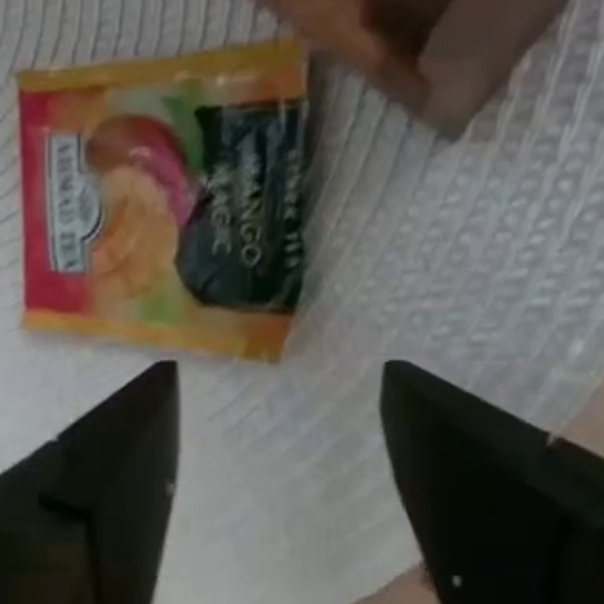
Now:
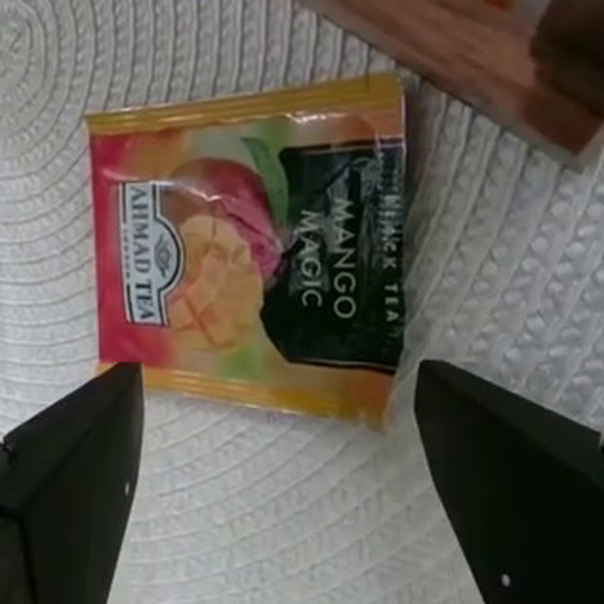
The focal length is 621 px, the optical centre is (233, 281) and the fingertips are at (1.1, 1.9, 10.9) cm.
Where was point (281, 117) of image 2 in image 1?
[196, 79]
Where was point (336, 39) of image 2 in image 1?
[248, 8]
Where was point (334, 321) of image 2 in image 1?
[241, 268]
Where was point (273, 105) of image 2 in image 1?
[189, 68]
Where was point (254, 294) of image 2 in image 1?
[169, 243]
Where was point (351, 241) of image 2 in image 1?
[257, 194]
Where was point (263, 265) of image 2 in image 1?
[178, 216]
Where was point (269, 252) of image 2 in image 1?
[183, 204]
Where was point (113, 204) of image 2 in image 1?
[39, 157]
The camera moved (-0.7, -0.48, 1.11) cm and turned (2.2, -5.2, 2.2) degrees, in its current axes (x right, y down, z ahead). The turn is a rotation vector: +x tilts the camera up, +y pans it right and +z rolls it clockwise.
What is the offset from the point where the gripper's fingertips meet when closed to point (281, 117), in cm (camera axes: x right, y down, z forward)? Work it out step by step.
In image 1: (196, 79)
Lens distortion: small
Without the rotation = (196, 79) rotated by (-2.2, 5.2, -2.2) degrees = (245, 106)
Shift in x = 245 - 281 = -36 px
Pixels from centre = 245 - 233 = 12 px
Depth = (focal length · move right - pixels from centre · move ahead) / shift = (621 · (-0.7) - 12 · 1.11) / (-36) = (-434.7 - 13.32) / (-36) = -448.02 / (-36) = 12.4 cm
Right of the camera = (x - centre x) · depth / focal length = (281 - 233) · 12.4 / 621 = 1.0 cm
Down from the camera = (y - centre y) · depth / focal length = (117 - 281) · 12.4 / 621 = -3.3 cm
From the fingertips = (right, down, depth) - fingertips = (1.0, -3.3, 12.4) - (1.1, 1.9, 10.9) = (-0.1, -5.2, 1.5) cm
Would closing now pinch that exact spot? no
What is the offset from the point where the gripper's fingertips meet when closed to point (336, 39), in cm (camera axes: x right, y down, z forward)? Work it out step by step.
In image 1: (248, 8)
Lens distortion: small
Without the rotation = (248, 8) rotated by (-2.2, 5.2, -2.2) degrees = (294, 33)
Shift in x = 294 - 336 = -42 px
Pixels from centre = 294 - 233 = 61 px
Depth = (focal length · move right - pixels from centre · move ahead) / shift = (621 · (-0.7) - 61 · 1.11) / (-42) = (-434.7 - 67.71) / (-42) = -502.41 / (-42) = 12.0 cm
Right of the camera = (x - centre x) · depth / focal length = (336 - 233) · 12.0 / 621 = 2.0 cm
Down from the camera = (y - centre y) · depth / focal length = (39 - 281) · 12.0 / 621 = -4.7 cm
From the fingertips = (right, down, depth) - fingertips = (2.0, -4.7, 12.0) - (1.1, 1.9, 10.9) = (0.9, -6.6, 1.1) cm
Would closing now pinch that exact spot? no
